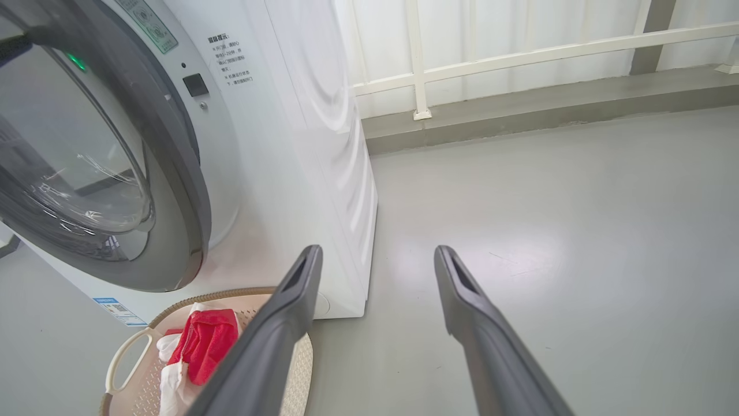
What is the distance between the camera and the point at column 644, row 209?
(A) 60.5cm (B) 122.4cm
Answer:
(A)
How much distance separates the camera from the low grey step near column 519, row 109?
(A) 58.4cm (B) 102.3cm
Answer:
(B)
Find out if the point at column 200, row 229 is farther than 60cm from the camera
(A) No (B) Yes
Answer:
(A)
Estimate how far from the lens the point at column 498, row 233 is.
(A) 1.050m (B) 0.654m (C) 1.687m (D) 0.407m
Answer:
(B)
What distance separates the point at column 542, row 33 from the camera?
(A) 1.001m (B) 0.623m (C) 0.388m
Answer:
(A)
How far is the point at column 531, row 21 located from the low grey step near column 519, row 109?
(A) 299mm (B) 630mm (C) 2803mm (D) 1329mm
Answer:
(A)
